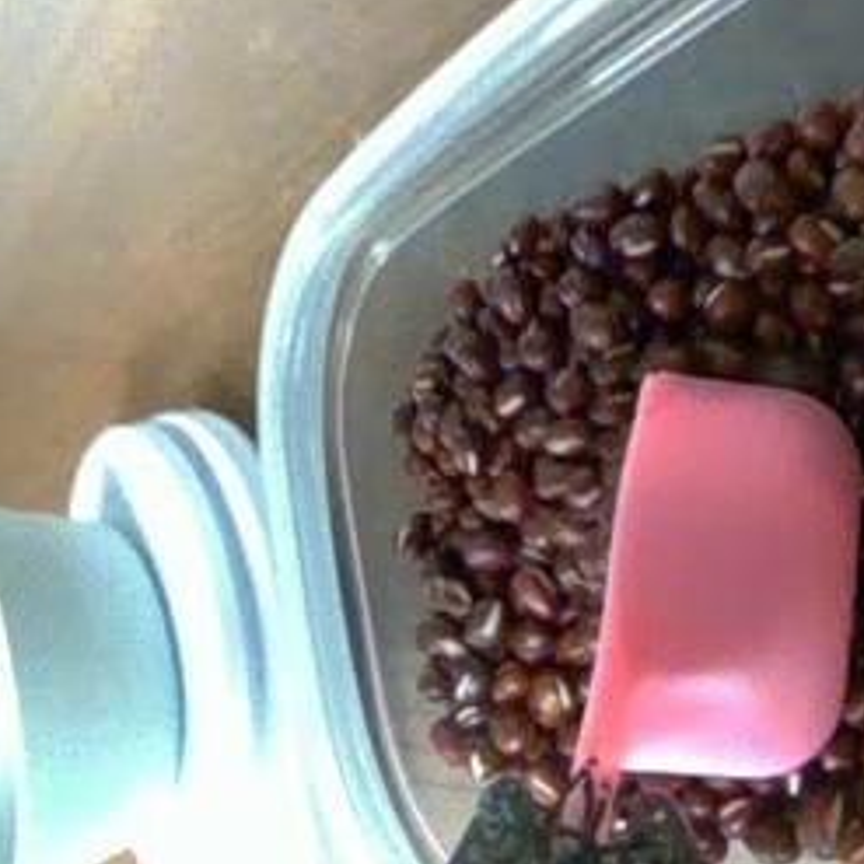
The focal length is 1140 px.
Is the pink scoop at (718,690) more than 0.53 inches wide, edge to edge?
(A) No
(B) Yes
B
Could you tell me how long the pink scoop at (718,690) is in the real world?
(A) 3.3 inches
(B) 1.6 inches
B
